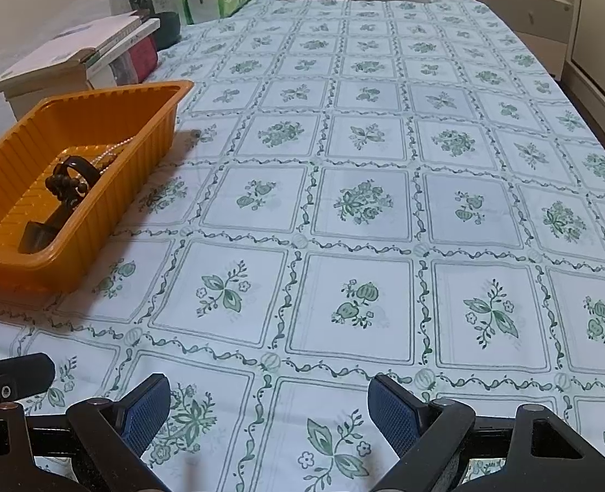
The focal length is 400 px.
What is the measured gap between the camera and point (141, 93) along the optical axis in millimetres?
407

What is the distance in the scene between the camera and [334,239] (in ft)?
0.994

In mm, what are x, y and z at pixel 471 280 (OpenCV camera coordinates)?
(117, 22, 265)

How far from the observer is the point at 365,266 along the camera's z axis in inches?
11.09

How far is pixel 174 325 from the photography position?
248 mm

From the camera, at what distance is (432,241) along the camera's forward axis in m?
0.294

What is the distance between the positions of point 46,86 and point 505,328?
0.583 meters

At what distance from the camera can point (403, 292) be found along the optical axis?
0.263 m

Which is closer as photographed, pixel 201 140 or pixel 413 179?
pixel 413 179

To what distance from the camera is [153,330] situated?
24.5 centimetres

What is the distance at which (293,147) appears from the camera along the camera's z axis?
393 mm

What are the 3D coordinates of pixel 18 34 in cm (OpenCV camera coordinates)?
(-104.8, -84.6, 113.1)

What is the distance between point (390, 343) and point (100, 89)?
41.9 cm

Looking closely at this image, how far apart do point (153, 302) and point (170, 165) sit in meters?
0.179

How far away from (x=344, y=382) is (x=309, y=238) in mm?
120

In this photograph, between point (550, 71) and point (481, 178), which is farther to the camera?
point (550, 71)

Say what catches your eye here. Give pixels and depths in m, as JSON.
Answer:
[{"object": "long table", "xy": [380, 233], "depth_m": 0.304}]

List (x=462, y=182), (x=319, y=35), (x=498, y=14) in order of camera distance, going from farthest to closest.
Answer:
(x=498, y=14) > (x=319, y=35) > (x=462, y=182)
